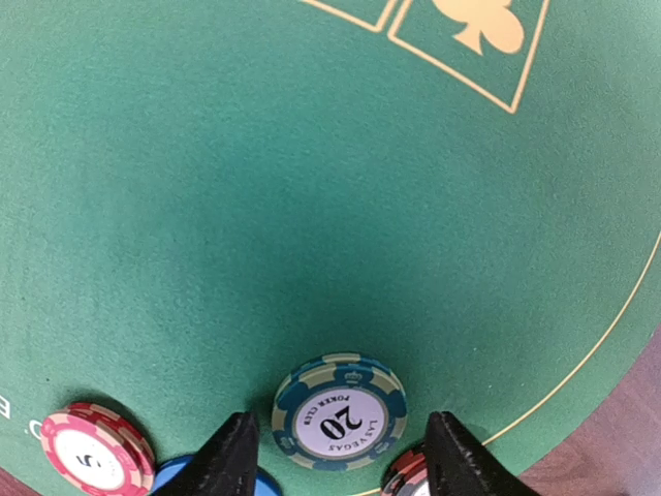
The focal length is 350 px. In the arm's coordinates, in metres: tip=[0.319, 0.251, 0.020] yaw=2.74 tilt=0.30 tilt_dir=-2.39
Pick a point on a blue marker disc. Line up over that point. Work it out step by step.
Blue marker disc: at (341, 408)
Spot straight below the gripper: (341, 432)
Error right in the picture ≈ 0.000 m
Error up in the picture ≈ 0.010 m
Picture right, in the arm's axes = (cos(yaw), sin(yaw)) = (cos(2.74), sin(2.74)) = (-0.920, 0.391)
Picture up, in the arm's axes = (-sin(yaw), cos(yaw)) = (-0.391, -0.920)
Move = error right × picture right + error up × picture up = 0.000 × (-0.920, 0.391) + 0.010 × (-0.391, -0.920) = (-0.004, -0.009) m
Target = tip + move = (0.319, 0.251) + (-0.004, -0.009) = (0.315, 0.242) m
Distance to move = √((-0.004)² + (-0.009)²) = 0.010 m
Already lined up (within 0.02 m)? 0.010 < 0.02, so yes
